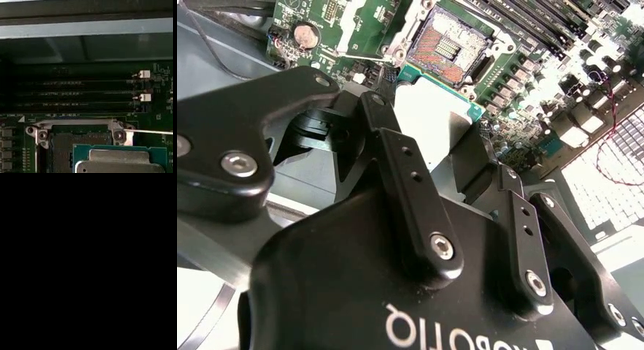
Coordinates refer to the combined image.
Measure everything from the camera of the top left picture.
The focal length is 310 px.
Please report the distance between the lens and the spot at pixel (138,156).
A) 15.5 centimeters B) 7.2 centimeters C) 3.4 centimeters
A) 15.5 centimeters
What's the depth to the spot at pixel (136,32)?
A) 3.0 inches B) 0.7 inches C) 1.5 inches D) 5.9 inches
D) 5.9 inches
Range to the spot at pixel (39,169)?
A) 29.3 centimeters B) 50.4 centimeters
A) 29.3 centimeters
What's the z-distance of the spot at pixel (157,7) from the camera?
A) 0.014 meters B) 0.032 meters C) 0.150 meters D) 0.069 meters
C) 0.150 meters
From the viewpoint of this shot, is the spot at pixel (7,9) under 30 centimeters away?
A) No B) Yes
B) Yes
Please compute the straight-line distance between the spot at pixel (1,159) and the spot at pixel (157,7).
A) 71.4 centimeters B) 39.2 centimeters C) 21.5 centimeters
C) 21.5 centimeters
